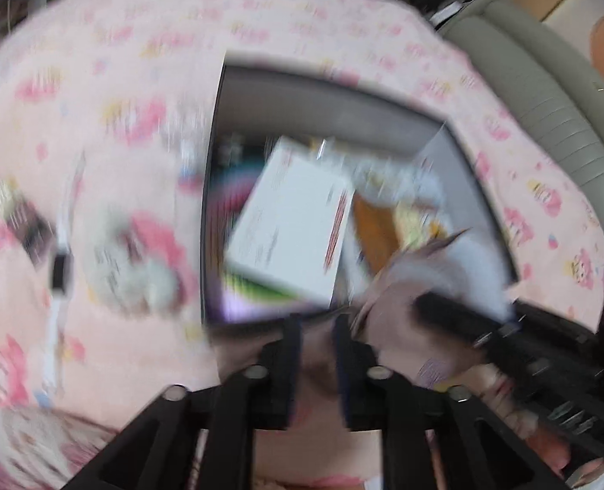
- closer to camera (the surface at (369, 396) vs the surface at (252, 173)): the surface at (369, 396)
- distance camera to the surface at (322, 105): 268 mm
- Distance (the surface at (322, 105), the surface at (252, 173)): 118 mm
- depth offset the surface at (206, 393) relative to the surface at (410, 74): -463 mm
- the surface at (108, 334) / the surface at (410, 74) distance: 768 mm
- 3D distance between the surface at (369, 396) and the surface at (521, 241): 489 mm
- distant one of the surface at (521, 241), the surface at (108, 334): the surface at (521, 241)
